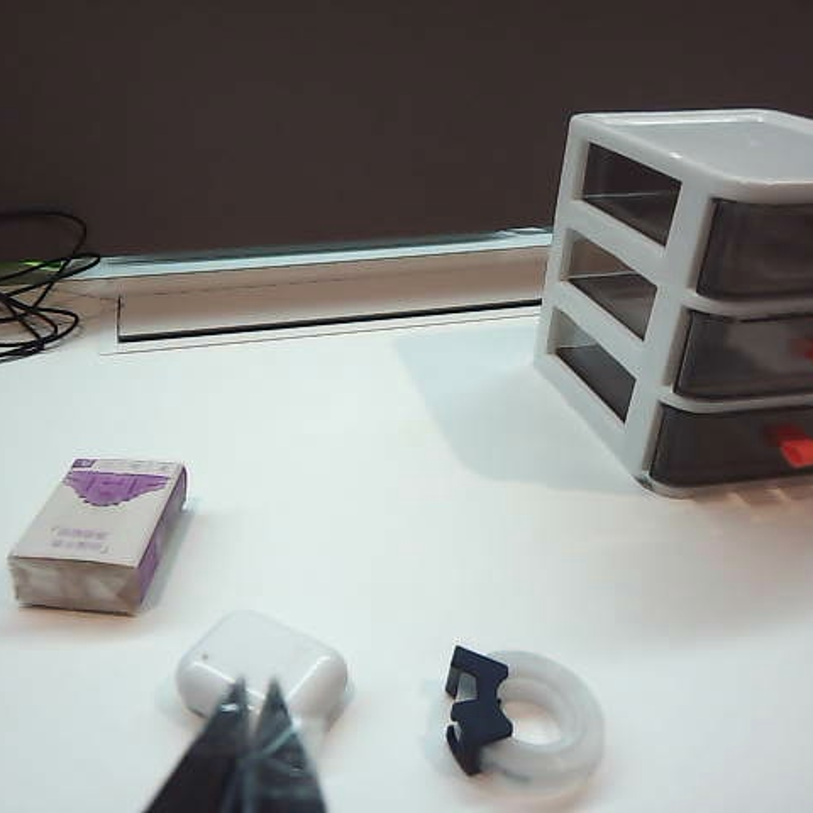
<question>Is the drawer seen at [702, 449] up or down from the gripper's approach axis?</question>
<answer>down</answer>
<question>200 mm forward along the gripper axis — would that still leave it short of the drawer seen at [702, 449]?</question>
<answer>Yep.</answer>
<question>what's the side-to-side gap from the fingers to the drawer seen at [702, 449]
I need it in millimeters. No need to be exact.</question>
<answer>right 188</answer>
